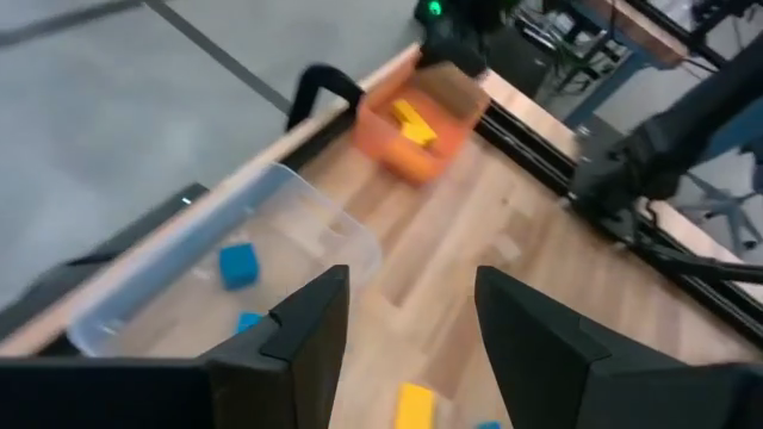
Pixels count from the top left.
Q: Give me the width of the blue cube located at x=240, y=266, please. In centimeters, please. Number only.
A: 3.2
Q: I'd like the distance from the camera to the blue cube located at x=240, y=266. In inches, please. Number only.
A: 13.0
